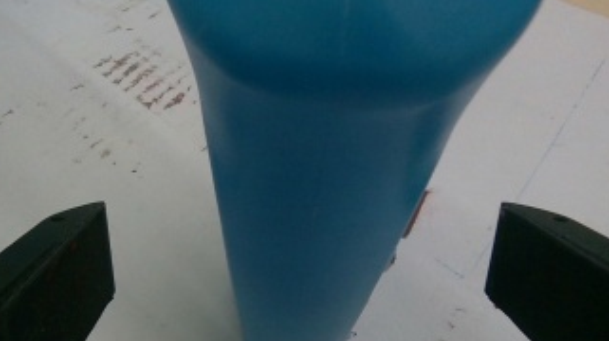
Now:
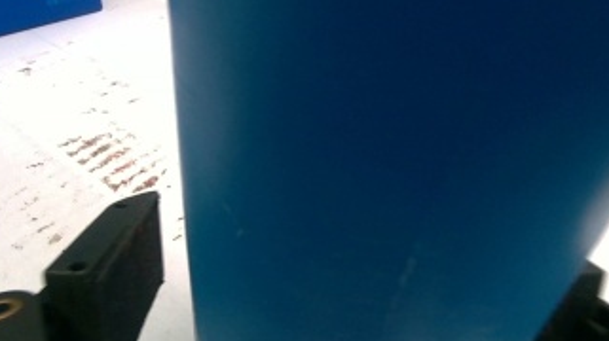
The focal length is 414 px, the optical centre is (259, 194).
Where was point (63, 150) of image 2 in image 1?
[98, 71]
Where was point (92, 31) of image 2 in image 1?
out of view
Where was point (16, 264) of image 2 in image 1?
[78, 176]
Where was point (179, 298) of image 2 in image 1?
[211, 199]
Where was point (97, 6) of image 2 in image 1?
out of view
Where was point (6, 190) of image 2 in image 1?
[57, 111]
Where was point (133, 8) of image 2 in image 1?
out of view
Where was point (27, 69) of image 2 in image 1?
out of view
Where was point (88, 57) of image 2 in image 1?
out of view
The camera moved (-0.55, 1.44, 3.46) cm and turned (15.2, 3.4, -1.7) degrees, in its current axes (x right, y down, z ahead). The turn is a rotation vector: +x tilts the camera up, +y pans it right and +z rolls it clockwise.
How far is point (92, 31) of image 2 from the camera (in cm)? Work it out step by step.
In image 1: out of view, so can't triangulate
Depth: about 38.9 cm
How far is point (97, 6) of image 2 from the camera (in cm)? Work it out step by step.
In image 1: out of view, so can't triangulate
Depth: about 42.6 cm
